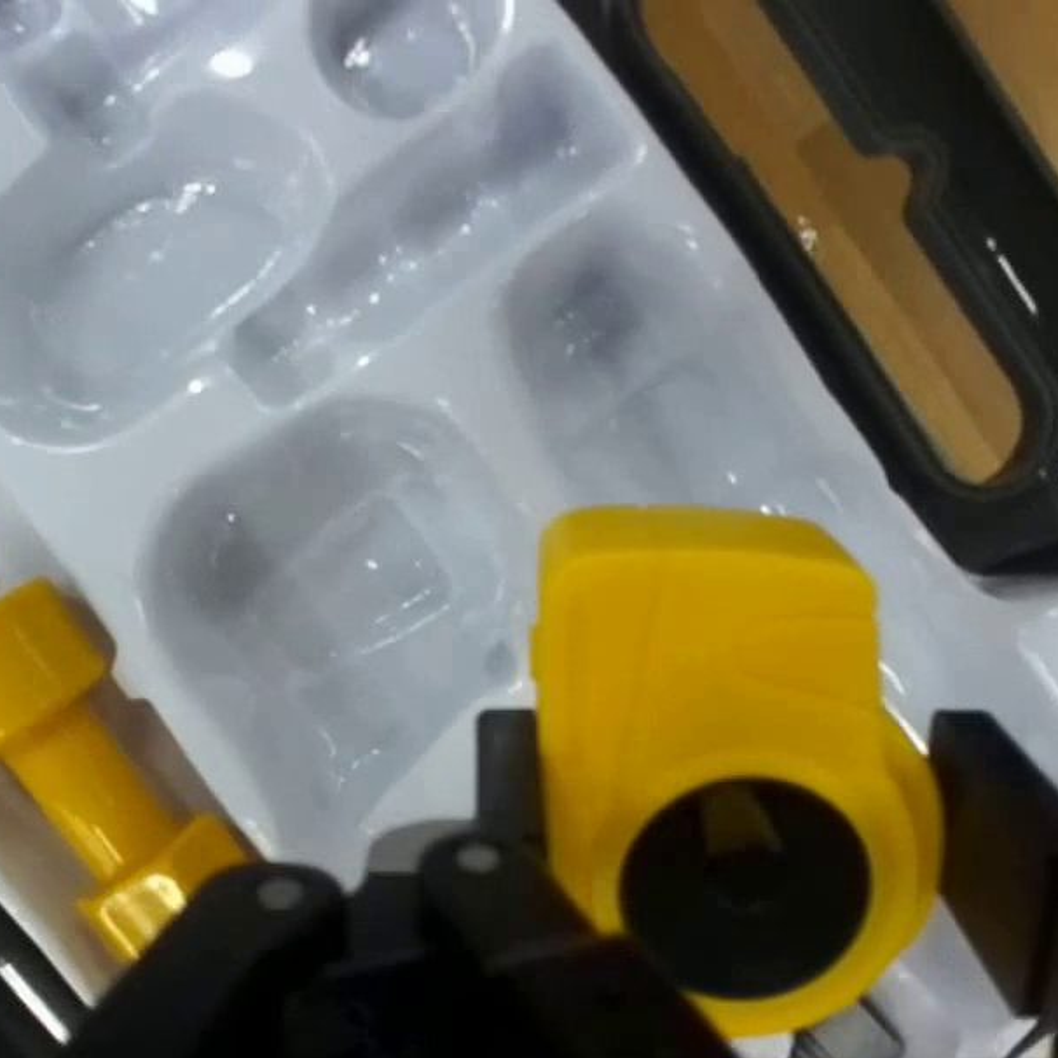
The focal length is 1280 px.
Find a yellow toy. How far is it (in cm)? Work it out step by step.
Position in the image: (737, 783)
Edges: (716, 510), (759, 1032)
Span in the image = √((759 − 716)² + (1032 − 510)²) = 524 px
True span ≈ 6.5 cm
Distance from the camera = focal length × true span / span in the image = 1280 × 6.5 / 524 = 15.9 cm
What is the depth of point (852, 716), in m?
0.154
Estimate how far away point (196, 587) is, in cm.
22.1
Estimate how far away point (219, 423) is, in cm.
20.8
